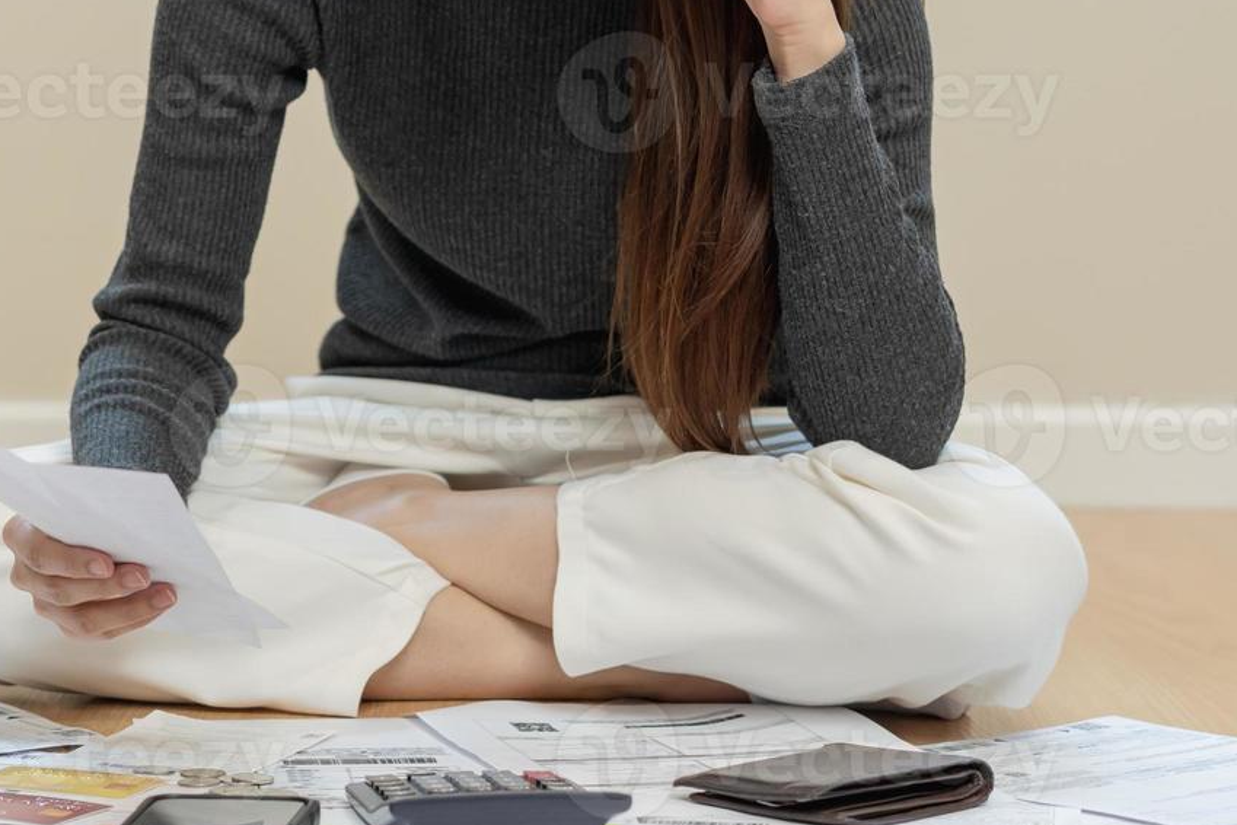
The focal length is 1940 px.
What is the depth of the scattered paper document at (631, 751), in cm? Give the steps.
Endpoints: (442, 739), (903, 745)
Actual size ~ 25.8 cm
Size in pixels = sqrt((903 - 442)**2 + (745 - 739)**2) = 461 px
Depth = focal length * actual size / size in pixels = 1940 * 25.8 / 461 = 108.6 cm
